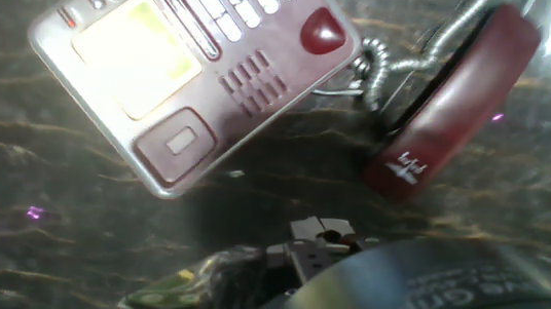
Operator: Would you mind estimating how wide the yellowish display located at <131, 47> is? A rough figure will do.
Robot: ~7 cm
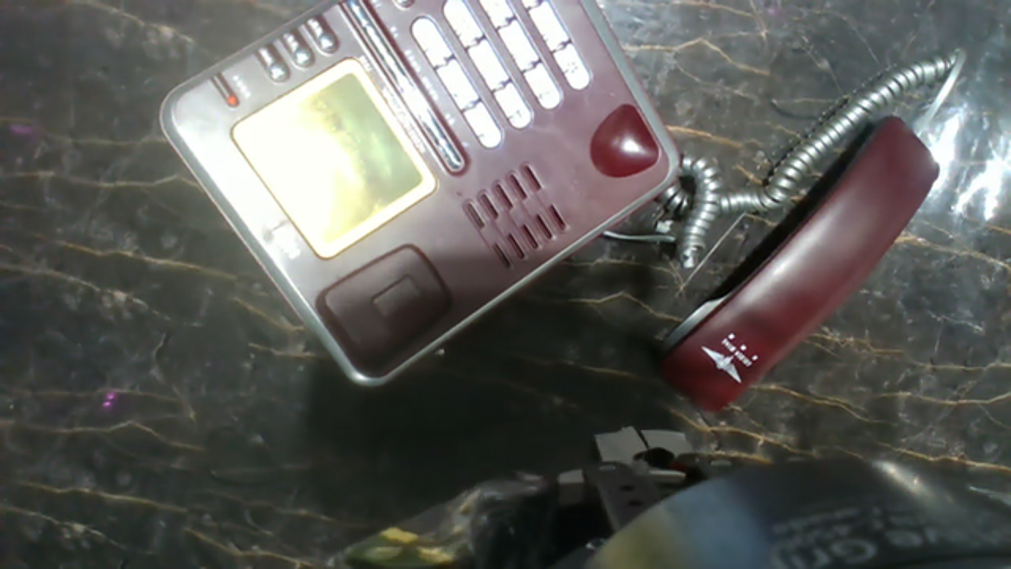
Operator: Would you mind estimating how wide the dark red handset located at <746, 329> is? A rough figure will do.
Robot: ~5 cm
